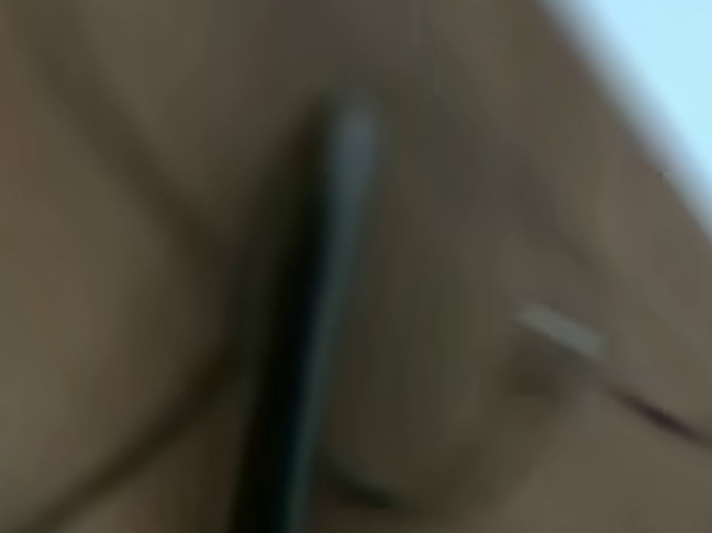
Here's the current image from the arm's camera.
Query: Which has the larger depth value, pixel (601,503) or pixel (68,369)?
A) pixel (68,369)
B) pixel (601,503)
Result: B)
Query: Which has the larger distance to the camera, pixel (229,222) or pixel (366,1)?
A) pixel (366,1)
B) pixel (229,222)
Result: A)
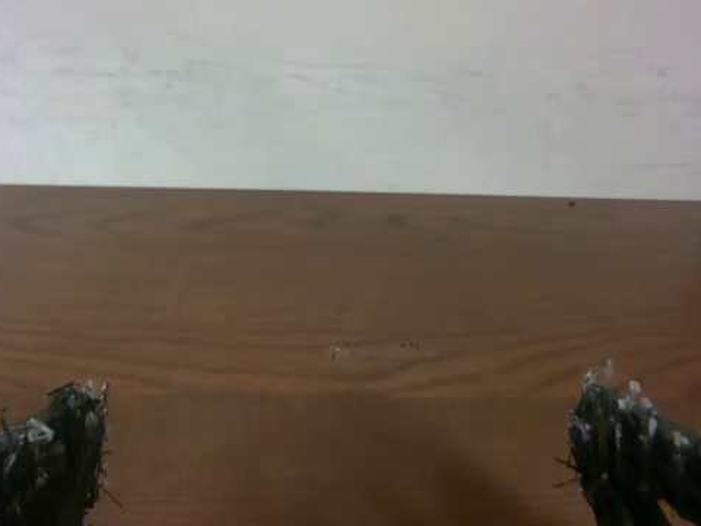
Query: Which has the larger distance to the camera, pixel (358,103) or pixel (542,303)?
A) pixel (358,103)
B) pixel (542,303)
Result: A)
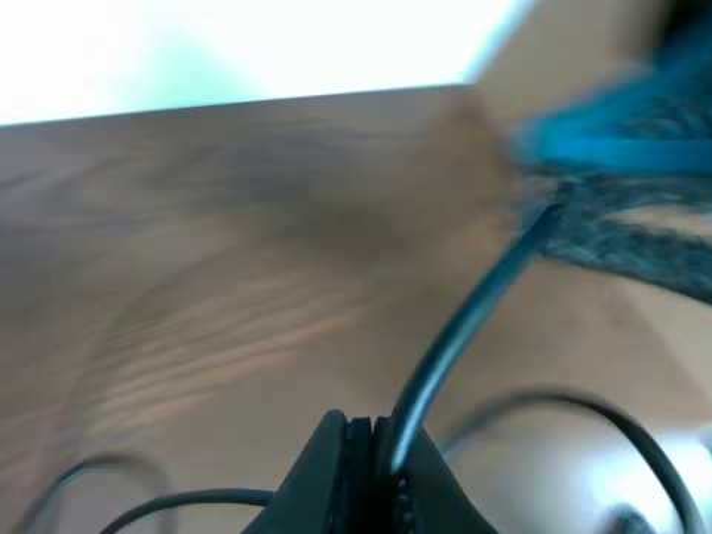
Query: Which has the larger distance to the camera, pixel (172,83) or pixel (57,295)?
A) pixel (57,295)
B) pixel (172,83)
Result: B)
